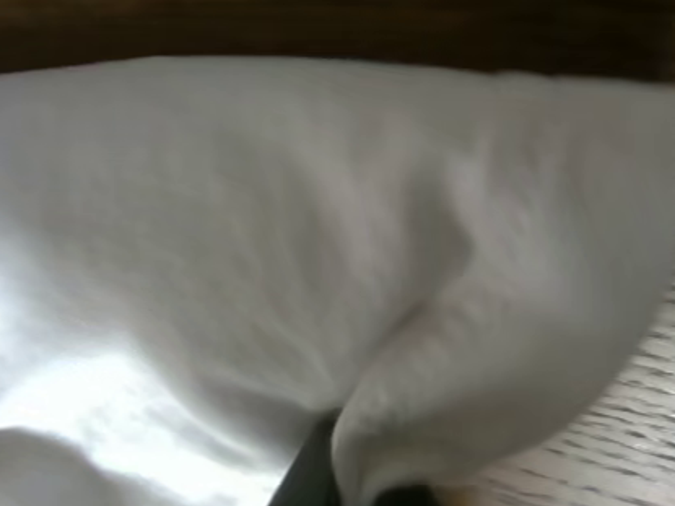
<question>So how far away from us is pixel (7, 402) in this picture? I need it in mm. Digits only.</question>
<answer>125</answer>
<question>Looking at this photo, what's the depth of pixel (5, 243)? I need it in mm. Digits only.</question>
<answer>102</answer>
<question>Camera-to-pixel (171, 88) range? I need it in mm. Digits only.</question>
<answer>80</answer>
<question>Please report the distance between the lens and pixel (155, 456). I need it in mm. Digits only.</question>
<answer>116</answer>
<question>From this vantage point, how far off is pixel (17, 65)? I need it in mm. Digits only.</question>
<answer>96</answer>
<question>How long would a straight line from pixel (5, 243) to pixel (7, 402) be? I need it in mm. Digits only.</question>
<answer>46</answer>
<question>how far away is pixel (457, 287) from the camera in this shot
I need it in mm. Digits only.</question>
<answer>78</answer>
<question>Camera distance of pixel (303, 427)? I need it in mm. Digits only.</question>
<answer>97</answer>
